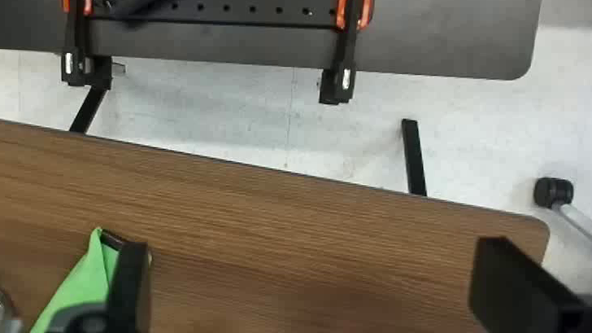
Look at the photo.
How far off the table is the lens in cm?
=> 62.6 cm
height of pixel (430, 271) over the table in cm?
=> 0.0 cm
